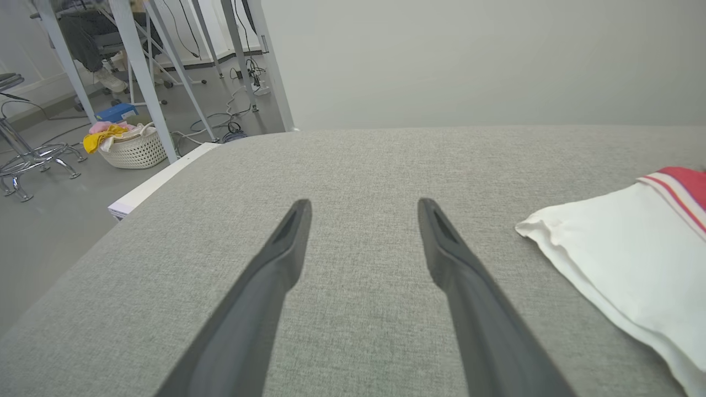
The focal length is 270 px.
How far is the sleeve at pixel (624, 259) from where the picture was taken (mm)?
It's about 157 millimetres away.
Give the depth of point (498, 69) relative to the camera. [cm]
I'd estimate 50.0 centimetres.
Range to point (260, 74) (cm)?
Close to 204.9 centimetres.
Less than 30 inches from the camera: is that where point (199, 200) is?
yes
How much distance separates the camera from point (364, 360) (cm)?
14.3 centimetres.
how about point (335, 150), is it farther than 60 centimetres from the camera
no
